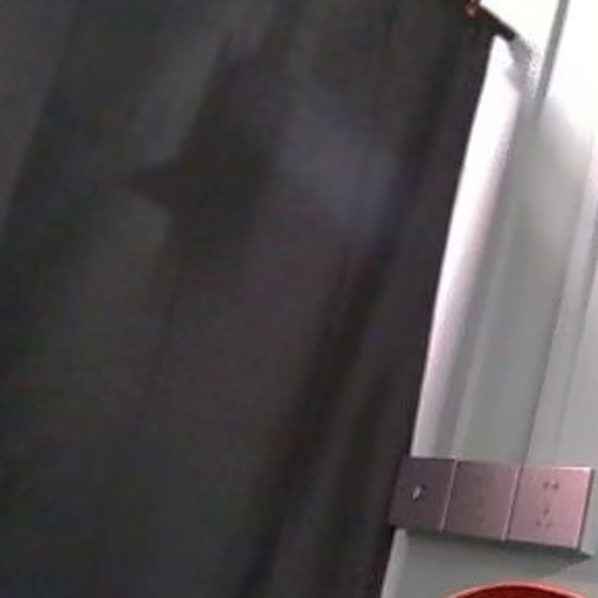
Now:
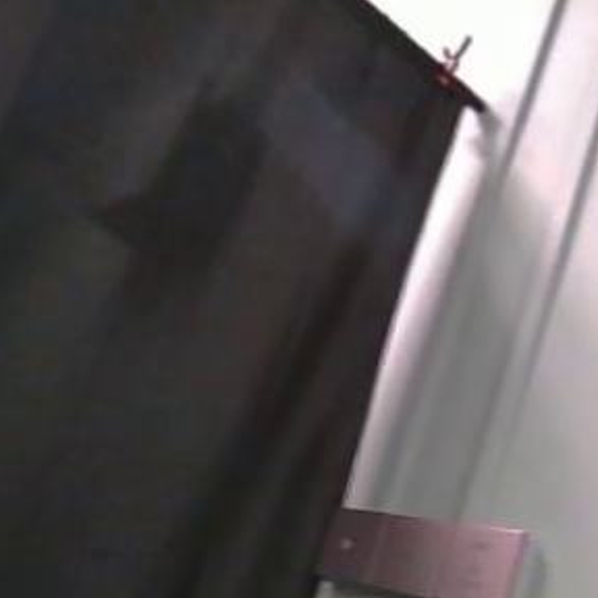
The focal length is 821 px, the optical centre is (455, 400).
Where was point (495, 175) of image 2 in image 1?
[531, 106]
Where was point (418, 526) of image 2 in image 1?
[486, 470]
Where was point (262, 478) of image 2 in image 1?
[327, 434]
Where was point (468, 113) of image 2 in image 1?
[498, 43]
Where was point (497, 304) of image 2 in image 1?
[544, 239]
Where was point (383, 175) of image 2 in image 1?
[417, 117]
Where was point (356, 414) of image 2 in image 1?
[412, 363]
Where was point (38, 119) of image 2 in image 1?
[72, 96]
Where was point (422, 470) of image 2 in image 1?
[483, 413]
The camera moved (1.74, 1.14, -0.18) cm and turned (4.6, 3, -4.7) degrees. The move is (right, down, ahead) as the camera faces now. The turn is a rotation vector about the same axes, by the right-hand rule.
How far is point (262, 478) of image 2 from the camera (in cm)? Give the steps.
Same point in image 1: (327, 434)
Lens distortion: small
Corrected for the turn = (327, 434) rotated by (-4.6, -3, 4.7) degrees = (277, 488)
Disparity in x = 277 - 262 = 15 px
Pixels from centre = 277 - 455 = -178 px
Depth = (focal length × move right - pixels from centre × move ahead) / disparity = (821 × 1.74 - (-178) × (-0.18)) / 15 = (1428.54 - 32.04) / 15 = 1396.5 / 15 = 93.1 cm
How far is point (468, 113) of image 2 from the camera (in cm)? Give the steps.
Same point in image 1: (498, 43)
Lens distortion: small
Corrected for the turn = (498, 43) rotated by (-4.6, -3, 4.7) degrees = (480, 122)
Disparity in x = 480 - 468 = 12 px
Pixels from centre = 480 - 455 = 25 px
Depth = (focal length × move right - pixels from centre × move ahead) / disparity = (821 × 1.74 - 25 × (-0.18)) / 12 = (1428.54 - (-4.5)) / 12 = 1433.04 / 12 = 119.4 cm
